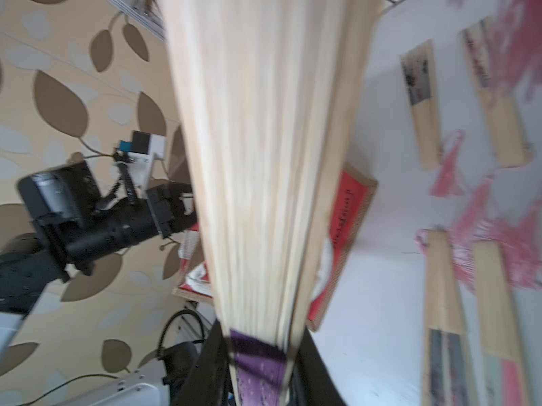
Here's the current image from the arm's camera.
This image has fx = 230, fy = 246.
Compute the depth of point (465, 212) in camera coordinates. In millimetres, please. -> 291 millimetres
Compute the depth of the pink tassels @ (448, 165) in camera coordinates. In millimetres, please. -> 317 millimetres
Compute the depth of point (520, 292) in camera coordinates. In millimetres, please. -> 243 millimetres
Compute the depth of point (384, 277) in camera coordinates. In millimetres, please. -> 333 millimetres
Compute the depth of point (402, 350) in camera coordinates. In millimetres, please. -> 295 millimetres
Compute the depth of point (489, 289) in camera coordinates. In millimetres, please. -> 259 millimetres
